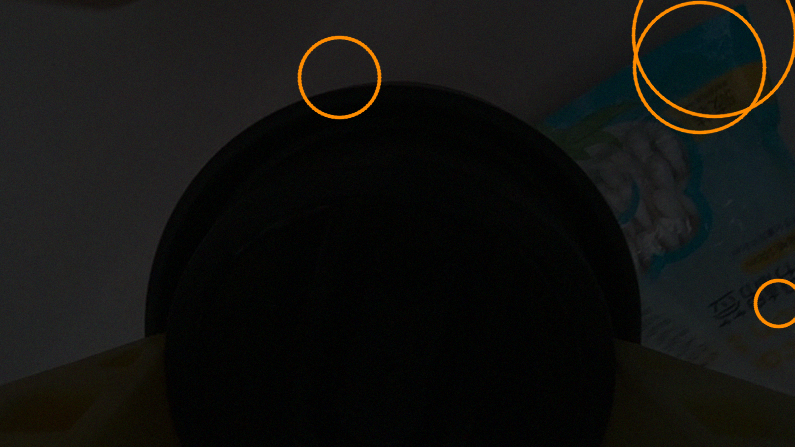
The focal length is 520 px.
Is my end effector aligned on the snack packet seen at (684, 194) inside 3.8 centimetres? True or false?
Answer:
False
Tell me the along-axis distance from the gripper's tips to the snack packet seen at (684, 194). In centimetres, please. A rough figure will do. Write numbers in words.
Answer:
Seven centimetres
